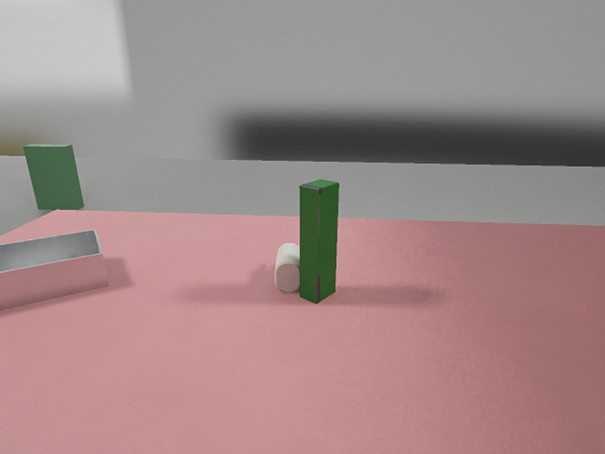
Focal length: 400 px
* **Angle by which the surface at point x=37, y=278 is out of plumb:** 0 degrees
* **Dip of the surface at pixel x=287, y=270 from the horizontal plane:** 90 degrees
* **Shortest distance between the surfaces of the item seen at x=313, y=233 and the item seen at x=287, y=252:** 0.005m
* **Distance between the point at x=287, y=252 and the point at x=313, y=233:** 0.057m
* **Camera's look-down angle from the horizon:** 21 degrees
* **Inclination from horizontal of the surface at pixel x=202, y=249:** 0 degrees
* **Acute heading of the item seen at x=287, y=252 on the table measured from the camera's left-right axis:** 89 degrees
